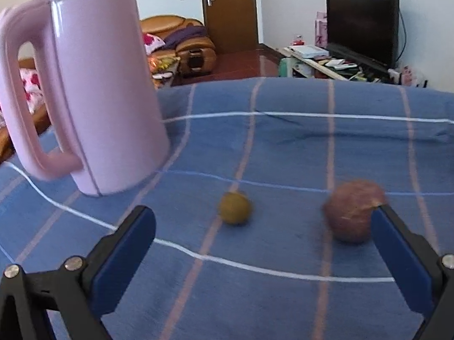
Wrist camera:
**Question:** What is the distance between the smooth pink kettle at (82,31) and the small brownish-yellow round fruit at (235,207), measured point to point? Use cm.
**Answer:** A string stretched from the smooth pink kettle at (82,31) to the small brownish-yellow round fruit at (235,207) would measure 20.0 cm.

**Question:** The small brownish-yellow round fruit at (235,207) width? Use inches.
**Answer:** To fit around the small brownish-yellow round fruit at (235,207), the fingers should spread 1.0 in.

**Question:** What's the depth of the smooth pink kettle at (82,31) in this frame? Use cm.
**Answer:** The smooth pink kettle at (82,31) appears at a camera distance of 17.1 cm.

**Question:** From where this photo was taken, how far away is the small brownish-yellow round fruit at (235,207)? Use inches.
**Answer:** The z-distance from the camera to the small brownish-yellow round fruit at (235,207) is 7.7 in.

